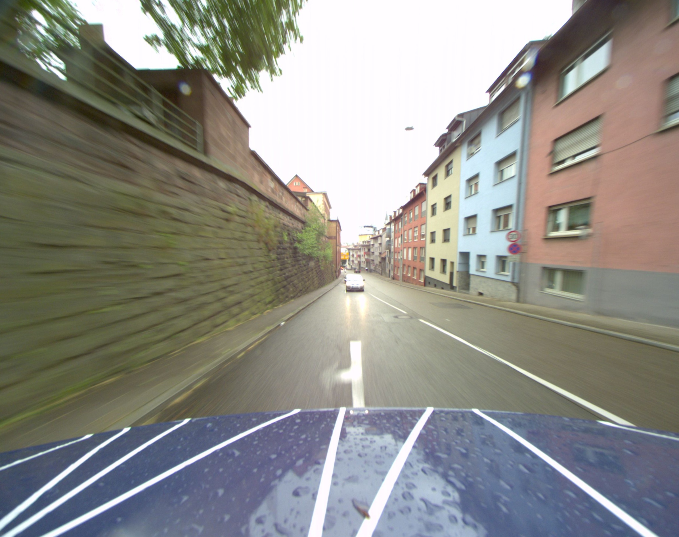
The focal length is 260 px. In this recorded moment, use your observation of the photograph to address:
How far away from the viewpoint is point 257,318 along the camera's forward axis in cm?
910

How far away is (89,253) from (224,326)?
12.0 ft

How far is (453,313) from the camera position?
10549mm

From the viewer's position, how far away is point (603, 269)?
8.62m

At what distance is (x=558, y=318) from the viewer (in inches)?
356

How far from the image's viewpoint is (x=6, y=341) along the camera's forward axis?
270 cm

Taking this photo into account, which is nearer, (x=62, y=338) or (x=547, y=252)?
(x=62, y=338)

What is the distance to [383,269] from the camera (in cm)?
7156

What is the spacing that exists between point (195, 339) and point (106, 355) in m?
1.98

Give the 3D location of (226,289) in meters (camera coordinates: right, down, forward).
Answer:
(-3.17, 0.59, 7.32)

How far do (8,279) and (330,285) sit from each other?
31.5 metres

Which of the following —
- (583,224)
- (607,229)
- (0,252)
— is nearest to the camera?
(0,252)

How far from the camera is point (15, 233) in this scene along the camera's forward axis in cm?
300

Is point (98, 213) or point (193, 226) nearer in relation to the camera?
point (98, 213)

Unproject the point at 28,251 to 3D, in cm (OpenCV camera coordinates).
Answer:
(-356, -19, 303)

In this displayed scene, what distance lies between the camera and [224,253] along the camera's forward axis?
7730 millimetres

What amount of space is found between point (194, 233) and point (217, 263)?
107 centimetres

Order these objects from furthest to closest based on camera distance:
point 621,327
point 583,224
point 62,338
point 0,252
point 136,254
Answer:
1. point 583,224
2. point 621,327
3. point 136,254
4. point 62,338
5. point 0,252

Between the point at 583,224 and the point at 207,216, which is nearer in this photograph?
the point at 207,216

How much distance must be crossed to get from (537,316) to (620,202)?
14.4 ft

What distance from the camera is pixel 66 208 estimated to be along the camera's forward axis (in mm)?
3582

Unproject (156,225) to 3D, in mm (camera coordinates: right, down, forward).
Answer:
(-3634, -853, 5254)

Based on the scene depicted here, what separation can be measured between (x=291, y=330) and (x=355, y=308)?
189 inches
